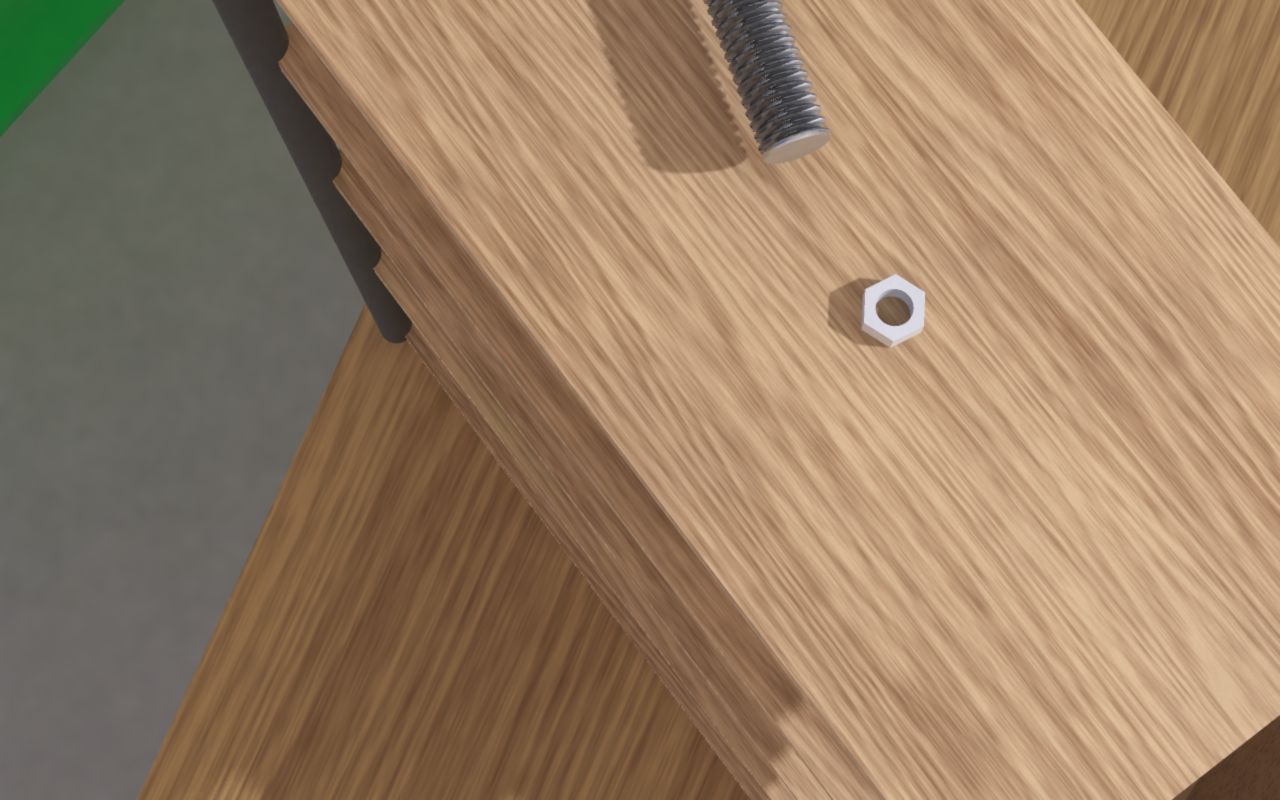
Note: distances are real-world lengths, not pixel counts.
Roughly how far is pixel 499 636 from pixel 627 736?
0.269 feet

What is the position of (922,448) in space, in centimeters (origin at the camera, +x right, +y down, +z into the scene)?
(7.6, 1.3, 64.0)

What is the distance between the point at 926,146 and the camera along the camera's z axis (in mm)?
656

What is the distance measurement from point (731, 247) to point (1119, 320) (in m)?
0.107

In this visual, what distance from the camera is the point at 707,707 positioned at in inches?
41.33

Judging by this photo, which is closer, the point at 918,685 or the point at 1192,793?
the point at 918,685

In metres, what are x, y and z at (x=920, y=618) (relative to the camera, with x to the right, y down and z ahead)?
(0.074, 0.058, 0.631)

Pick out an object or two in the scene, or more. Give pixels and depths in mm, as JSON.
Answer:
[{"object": "nut", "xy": [898, 291], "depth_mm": 642}]

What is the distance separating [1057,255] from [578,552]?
0.586 metres

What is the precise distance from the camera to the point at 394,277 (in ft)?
3.570

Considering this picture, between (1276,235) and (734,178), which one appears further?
(1276,235)

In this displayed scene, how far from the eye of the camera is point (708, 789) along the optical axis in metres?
1.193

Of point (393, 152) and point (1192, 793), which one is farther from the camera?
point (1192, 793)

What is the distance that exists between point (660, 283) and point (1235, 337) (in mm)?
156

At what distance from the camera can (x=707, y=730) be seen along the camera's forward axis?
1189 mm

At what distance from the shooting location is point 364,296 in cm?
114.3

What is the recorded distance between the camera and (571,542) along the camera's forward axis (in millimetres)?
1207

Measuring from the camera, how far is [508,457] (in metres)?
1.216
